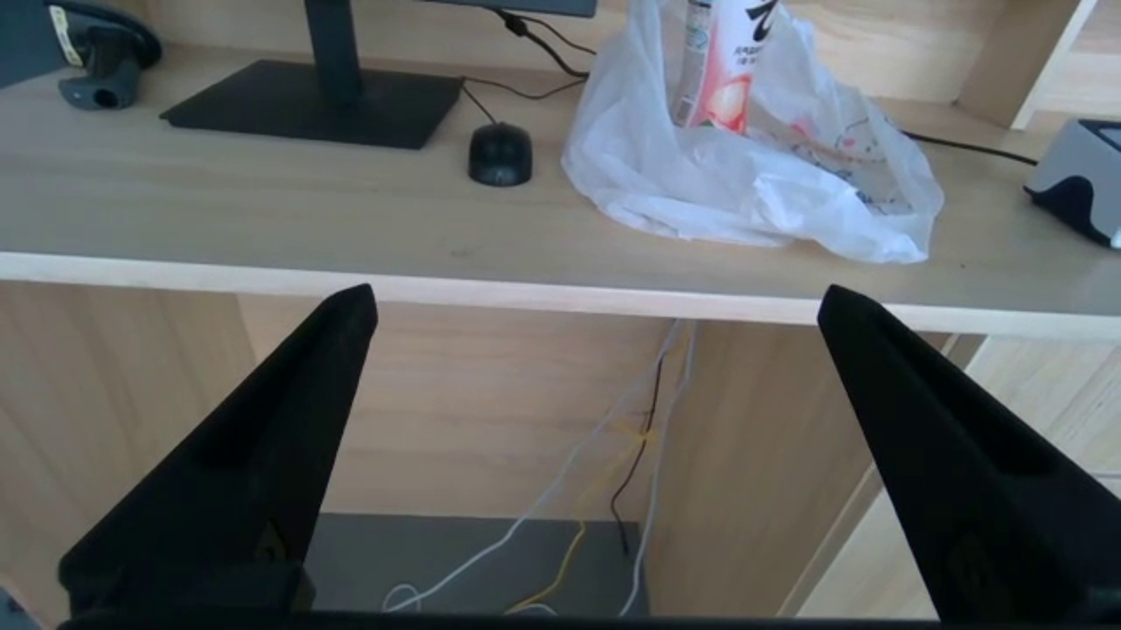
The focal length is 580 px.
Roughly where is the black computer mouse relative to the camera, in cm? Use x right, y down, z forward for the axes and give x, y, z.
(-5.0, -12.9, 45.2)
